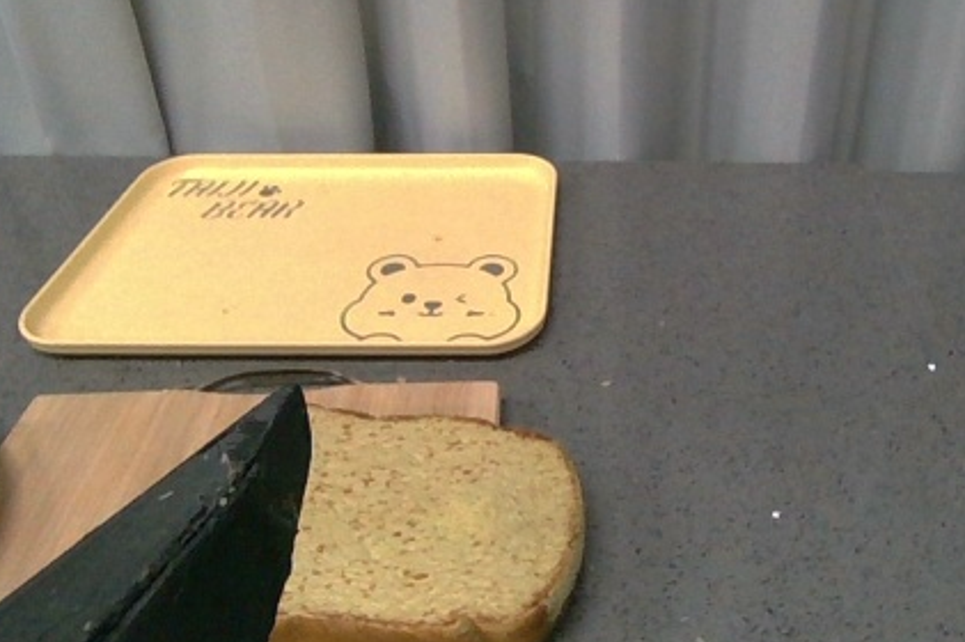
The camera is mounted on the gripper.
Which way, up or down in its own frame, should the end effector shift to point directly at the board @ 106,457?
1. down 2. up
1
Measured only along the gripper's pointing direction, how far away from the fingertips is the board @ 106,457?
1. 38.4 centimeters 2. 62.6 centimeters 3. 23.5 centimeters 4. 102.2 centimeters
3
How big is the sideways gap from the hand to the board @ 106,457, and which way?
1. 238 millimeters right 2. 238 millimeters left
2
